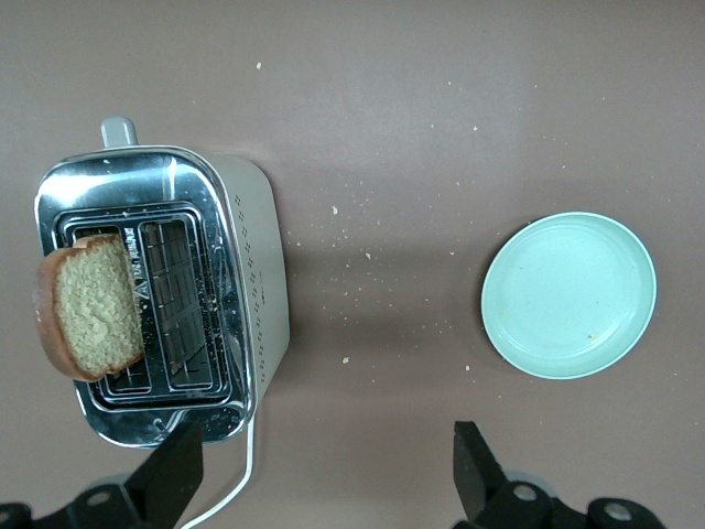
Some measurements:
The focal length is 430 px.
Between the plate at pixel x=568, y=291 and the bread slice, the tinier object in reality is the bread slice.
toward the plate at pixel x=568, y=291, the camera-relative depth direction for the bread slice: farther
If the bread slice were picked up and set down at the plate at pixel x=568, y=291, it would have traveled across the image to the right.
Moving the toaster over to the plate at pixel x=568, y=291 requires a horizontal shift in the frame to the right.
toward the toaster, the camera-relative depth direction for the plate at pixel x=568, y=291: closer
